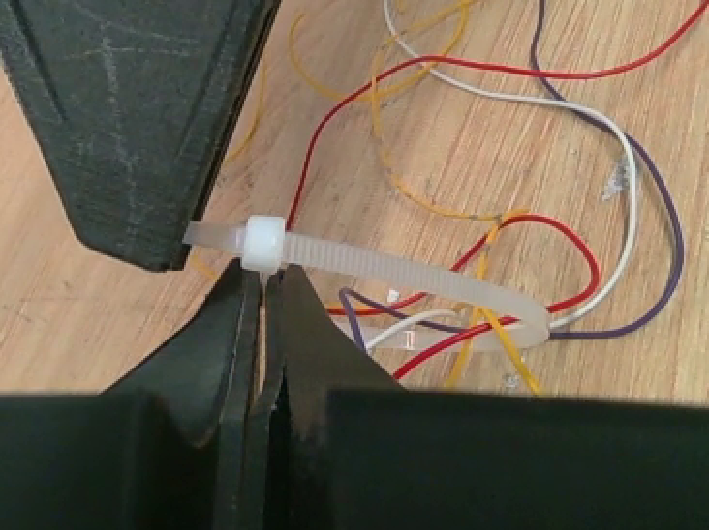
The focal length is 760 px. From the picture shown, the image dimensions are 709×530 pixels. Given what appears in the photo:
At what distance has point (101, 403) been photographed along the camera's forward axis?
0.112 feet

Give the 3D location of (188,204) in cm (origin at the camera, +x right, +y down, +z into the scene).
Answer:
(-2.1, -0.8, 9.5)

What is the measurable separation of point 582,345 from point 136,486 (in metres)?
0.215

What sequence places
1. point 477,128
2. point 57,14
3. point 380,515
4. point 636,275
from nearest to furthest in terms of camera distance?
point 380,515 → point 57,14 → point 636,275 → point 477,128

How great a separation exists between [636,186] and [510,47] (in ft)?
0.285

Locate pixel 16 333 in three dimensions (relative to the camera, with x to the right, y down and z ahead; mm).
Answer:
(-179, 37, 388)

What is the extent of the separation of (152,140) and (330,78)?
272 mm

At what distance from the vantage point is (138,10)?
9.0cm

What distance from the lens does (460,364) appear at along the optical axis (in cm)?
25.3

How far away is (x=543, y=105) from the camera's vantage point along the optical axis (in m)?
0.284

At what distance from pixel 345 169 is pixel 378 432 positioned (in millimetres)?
290

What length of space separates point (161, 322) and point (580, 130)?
0.624ft

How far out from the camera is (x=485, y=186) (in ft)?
0.921

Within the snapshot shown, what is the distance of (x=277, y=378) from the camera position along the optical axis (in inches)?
3.44

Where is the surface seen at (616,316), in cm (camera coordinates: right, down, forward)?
(7.6, 1.4, 23.5)

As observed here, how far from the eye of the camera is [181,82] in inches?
3.61

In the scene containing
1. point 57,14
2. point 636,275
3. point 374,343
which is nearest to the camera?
point 57,14

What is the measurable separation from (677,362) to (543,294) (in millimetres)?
44

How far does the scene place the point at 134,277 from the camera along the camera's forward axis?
359 millimetres

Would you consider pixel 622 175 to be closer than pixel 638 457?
No

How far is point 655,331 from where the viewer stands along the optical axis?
8.96 inches

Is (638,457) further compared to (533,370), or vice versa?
(533,370)
